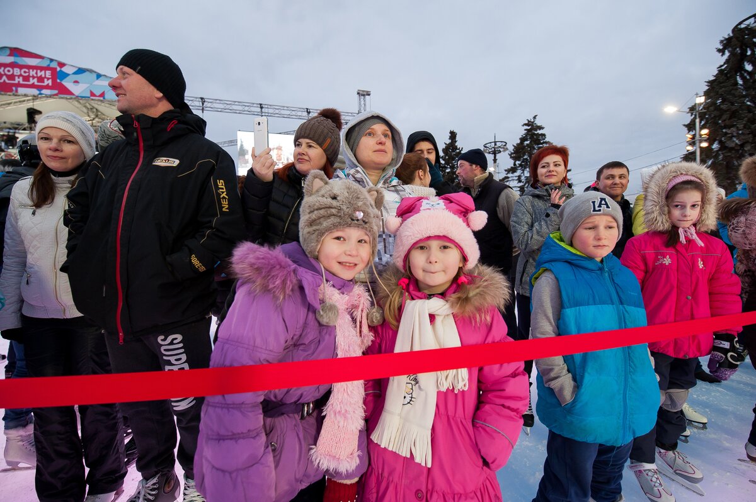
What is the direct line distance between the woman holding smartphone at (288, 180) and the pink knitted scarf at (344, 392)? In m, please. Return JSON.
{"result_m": 0.768}
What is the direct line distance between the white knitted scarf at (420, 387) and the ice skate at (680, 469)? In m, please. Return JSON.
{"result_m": 1.210}
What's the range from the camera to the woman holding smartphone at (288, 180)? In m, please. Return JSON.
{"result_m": 1.375}
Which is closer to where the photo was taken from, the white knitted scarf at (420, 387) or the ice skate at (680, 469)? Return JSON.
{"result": "white knitted scarf"}
